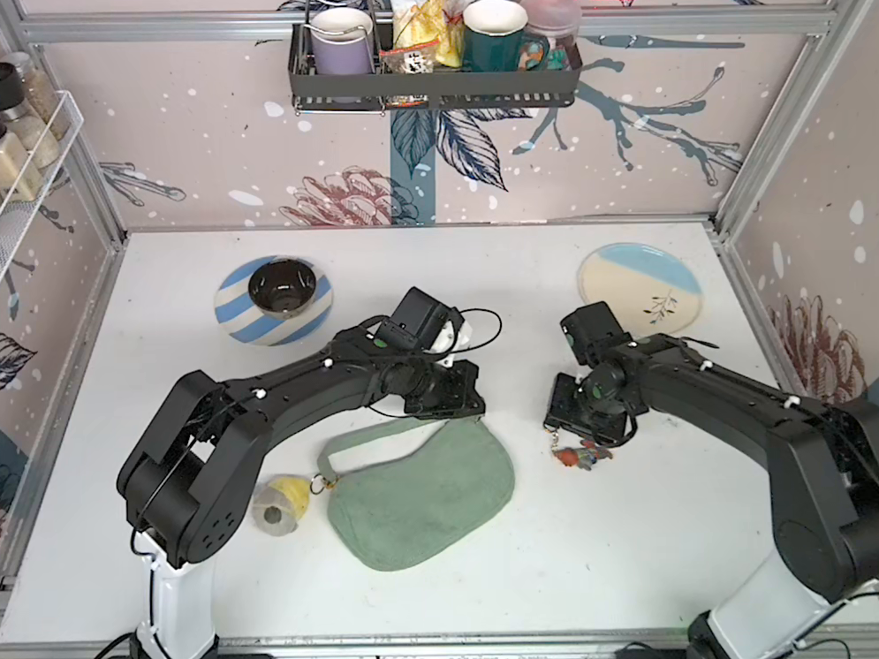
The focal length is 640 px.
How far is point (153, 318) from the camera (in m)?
1.095
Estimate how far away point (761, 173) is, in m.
1.155
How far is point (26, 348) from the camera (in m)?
0.993
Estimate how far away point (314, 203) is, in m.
1.250
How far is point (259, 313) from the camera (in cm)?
107.5
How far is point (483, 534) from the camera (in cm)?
86.7
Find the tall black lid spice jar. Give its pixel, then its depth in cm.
(1, 89), 79.4 cm
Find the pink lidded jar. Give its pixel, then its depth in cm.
(553, 18), 85.9 cm
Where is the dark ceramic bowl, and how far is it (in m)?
(269, 281), 1.074 m
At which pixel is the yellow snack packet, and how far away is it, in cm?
(438, 18), 84.5 cm
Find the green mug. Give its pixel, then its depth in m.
(497, 35), 0.812 m
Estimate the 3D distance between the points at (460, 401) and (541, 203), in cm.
59.3
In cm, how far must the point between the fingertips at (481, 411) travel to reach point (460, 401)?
11.3
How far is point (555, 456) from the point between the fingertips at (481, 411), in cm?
13.7
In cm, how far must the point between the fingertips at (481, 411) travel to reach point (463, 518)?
14.5
